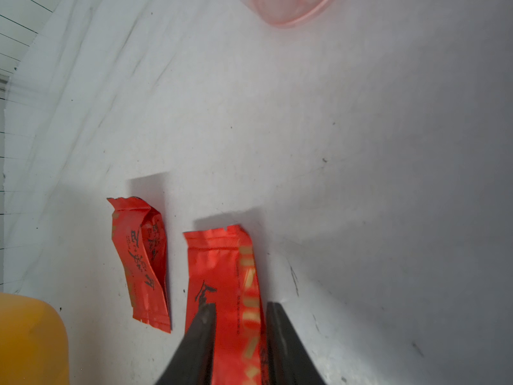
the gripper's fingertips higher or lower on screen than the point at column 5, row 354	Higher.
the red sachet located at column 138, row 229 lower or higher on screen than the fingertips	Higher.
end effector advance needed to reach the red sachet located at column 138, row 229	68 millimetres.
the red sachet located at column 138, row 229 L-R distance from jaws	Left: 78 millimetres.
